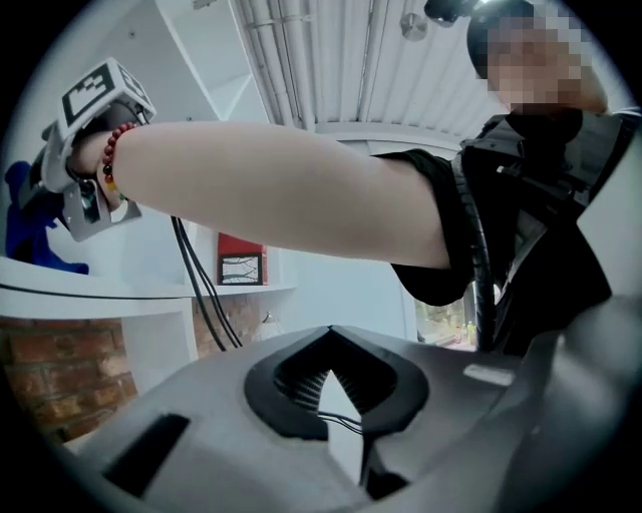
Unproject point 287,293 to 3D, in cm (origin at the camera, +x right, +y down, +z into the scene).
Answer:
(-22.4, 22.8, 85.9)

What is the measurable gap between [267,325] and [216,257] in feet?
1.197

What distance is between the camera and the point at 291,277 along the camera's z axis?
85.6cm

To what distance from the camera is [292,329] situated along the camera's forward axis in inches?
32.36

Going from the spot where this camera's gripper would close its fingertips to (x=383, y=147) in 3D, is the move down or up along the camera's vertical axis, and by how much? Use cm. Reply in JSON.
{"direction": "up", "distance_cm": 127.1}

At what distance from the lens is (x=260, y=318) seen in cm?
83.4

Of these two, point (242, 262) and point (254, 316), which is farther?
point (254, 316)

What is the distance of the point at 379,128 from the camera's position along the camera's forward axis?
1368 millimetres

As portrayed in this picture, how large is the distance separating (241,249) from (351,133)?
5.417ft

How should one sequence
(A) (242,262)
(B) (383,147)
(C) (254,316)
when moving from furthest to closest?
(B) (383,147)
(C) (254,316)
(A) (242,262)

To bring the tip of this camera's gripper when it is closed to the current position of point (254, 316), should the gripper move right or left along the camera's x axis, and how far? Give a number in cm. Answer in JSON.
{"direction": "left", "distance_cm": 44.2}

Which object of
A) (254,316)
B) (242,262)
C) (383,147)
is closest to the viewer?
(242,262)

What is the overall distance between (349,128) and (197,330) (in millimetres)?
2038

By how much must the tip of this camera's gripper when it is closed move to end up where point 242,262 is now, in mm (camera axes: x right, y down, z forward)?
(-289, -28, 364)

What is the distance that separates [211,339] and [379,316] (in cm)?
106.0

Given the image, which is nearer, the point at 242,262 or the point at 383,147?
the point at 242,262

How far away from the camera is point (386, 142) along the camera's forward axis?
4.815 feet

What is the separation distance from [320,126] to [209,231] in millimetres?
1643

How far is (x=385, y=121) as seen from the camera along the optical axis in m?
1.370

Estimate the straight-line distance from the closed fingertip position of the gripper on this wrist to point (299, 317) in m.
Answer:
0.840

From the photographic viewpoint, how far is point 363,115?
1303 millimetres

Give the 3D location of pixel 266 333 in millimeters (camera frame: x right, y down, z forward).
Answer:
(-258, 345, 593)

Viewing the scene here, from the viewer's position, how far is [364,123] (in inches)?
54.22

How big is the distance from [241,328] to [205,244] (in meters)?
0.512

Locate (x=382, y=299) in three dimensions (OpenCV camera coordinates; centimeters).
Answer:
(43.7, 34.3, 109.6)

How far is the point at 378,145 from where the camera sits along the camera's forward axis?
1.459 metres
